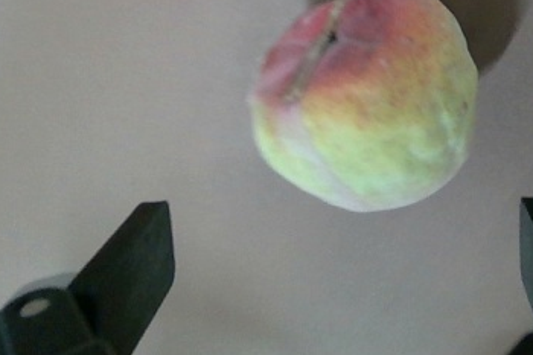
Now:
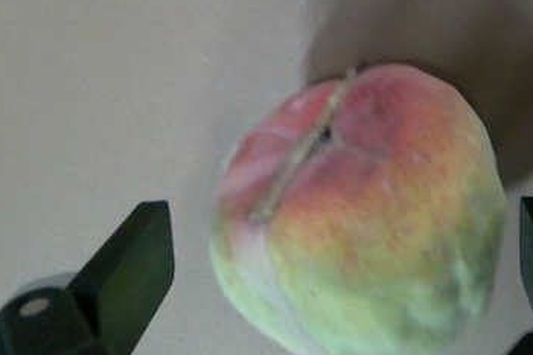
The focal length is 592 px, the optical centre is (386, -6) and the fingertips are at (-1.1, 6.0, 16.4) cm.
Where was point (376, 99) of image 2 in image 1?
[369, 5]
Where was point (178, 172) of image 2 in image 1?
[212, 96]
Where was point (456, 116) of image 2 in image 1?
[431, 10]
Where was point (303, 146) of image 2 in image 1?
[316, 46]
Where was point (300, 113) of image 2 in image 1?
[310, 26]
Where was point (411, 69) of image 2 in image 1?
out of view
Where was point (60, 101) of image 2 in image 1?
[101, 52]
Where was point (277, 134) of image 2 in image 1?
[294, 43]
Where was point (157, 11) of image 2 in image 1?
out of view
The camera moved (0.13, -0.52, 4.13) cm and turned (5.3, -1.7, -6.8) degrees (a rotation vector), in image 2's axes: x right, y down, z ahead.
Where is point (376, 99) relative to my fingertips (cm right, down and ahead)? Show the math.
Same point in image 1: (369, 5)
Lens distortion: small
Without the rotation = (369, 5) rotated by (-5.3, 1.7, 6.8) degrees = (382, 59)
Disparity in y = 59 − 99 = -40 px
Pixels from centre = 59 − (-6) = 65 px
Depth = (focal length × move down − pixels from centre × move ahead) / disparity = (592 × (-0.52) − 65 × 4.13) / (-40) = (-307.84 − 268.45) / (-40) = -576.29 / (-40) = 14.4 cm
Right of the camera = (x − centre x) × depth / focal length = (376 − 386) × 14.4 / 592 = -0.2 cm
Down from the camera = (y − centre y) × depth / focal length = (99 − (-6)) × 14.4 / 592 = 2.6 cm
From the fingertips = (right, down, depth) − fingertips = (-0.2, 2.6, 14.4) − (-1.1, 6.0, 16.4) = (0.9, -3.4, -2.0) cm
Is that point where the fingertips would close? no
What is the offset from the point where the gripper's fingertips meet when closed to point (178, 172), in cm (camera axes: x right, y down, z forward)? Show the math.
Same point in image 1: (212, 96)
Lens distortion: small
Without the rotation = (212, 96) rotated by (-5.3, 1.7, 6.8) degrees = (214, 131)
Disparity in y = 131 − 172 = -41 px
Pixels from centre = 131 − (-6) = 137 px
Depth = (focal length × move down − pixels from centre × move ahead) / disparity = (592 × (-0.52) − 137 × 4.13) / (-41) = (-307.84 − 565.81) / (-41) = -873.65 / (-41) = 21.3 cm
Right of the camera = (x − centre x) × depth / focal length = (178 − 386) × 21.3 / 592 = -7.5 cm
Down from the camera = (y − centre y) × depth / focal length = (172 − (-6)) × 21.3 / 592 = 6.4 cm
From the fingertips = (right, down, depth) − fingertips = (-7.5, 6.4, 21.3) − (-1.1, 6.0, 16.4) = (-6.4, 0.4, 4.9) cm
Is that point where the fingertips would close? no
